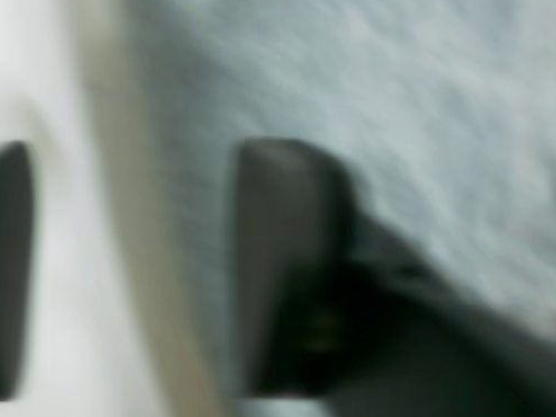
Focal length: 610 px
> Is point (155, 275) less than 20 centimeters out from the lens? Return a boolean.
True
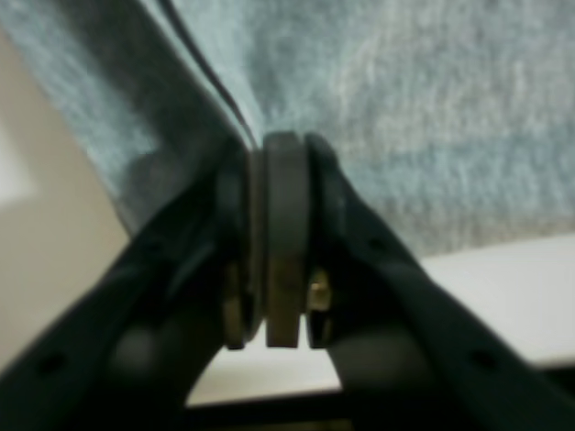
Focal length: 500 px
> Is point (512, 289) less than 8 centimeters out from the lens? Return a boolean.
False
